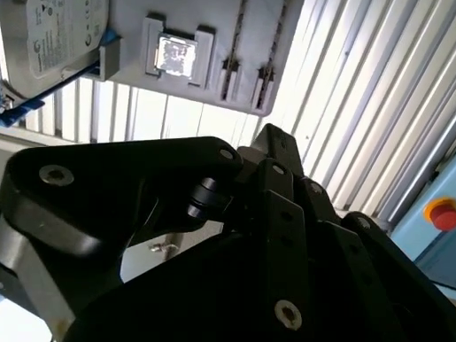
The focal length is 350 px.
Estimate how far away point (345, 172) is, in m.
0.416
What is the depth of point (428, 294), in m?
0.091
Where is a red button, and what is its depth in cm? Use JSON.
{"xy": [446, 218], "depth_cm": 37.3}
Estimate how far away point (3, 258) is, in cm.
7.5
